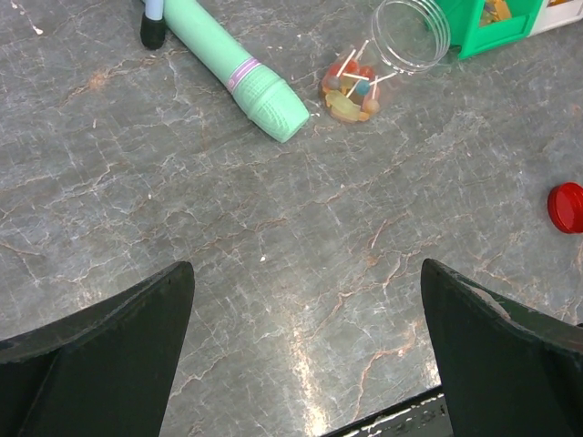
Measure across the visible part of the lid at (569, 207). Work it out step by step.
True size: about 6.3 cm
Endpoints: (562, 184), (578, 232)
Size in pixels = sqrt((578 - 562)^2 + (232 - 184)^2) = 51 px
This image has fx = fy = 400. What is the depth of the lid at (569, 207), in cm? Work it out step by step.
Depth = focal length * true size / size in pixels = 400 * 6.3 / 51 = 49.4 cm
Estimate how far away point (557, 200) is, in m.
0.477
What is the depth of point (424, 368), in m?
0.383
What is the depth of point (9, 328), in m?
0.272
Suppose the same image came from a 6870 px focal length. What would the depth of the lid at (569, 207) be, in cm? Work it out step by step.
Depth = focal length * true size / size in pixels = 6870 * 6.3 / 51 = 848.6 cm
